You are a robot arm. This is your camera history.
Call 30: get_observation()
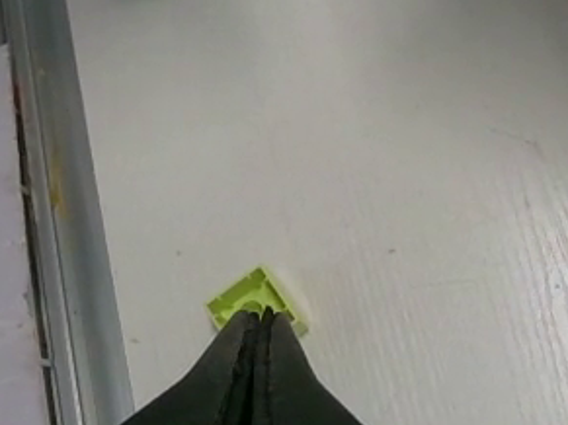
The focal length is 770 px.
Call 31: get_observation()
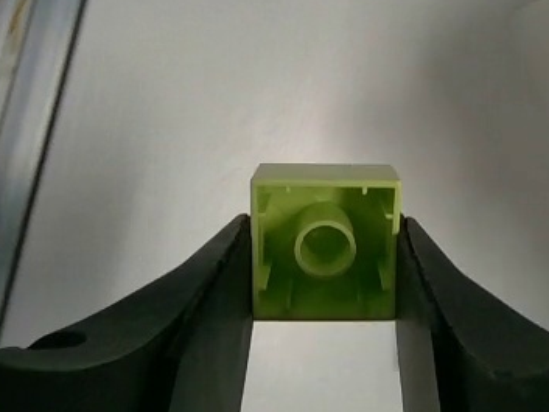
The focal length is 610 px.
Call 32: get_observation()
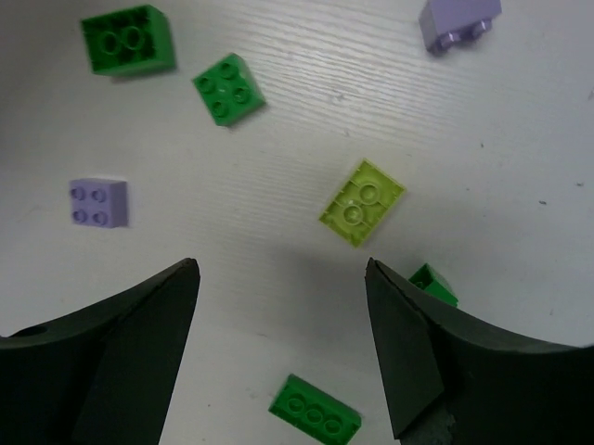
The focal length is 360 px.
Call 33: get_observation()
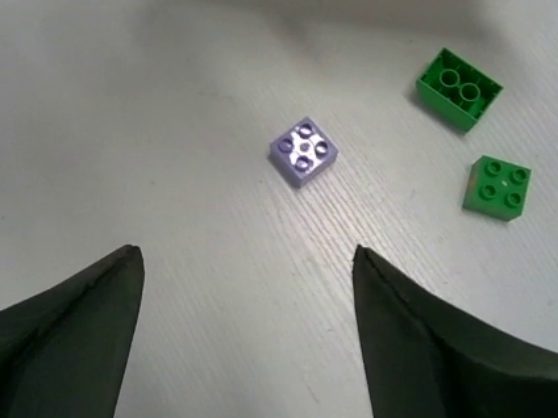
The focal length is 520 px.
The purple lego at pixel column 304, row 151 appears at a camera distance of 32.9 cm.
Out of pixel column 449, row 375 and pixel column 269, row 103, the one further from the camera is pixel column 269, row 103.
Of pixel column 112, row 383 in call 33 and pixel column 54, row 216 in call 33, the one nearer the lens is pixel column 112, row 383 in call 33.
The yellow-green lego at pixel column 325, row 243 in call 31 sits 14.2 cm from the camera.
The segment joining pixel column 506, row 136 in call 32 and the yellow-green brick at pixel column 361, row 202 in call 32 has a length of 9.6 cm.
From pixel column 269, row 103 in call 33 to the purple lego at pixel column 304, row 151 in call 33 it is 5.3 cm.
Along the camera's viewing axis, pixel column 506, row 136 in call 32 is 21.6 cm out.
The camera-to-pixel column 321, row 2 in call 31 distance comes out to 35.5 cm.
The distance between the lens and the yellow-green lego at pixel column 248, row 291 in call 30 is 33.7 cm.
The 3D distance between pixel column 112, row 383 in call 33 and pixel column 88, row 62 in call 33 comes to 29.8 cm.
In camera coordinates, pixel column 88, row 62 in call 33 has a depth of 36.6 cm.
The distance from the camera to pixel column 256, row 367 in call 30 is 11.1 cm.
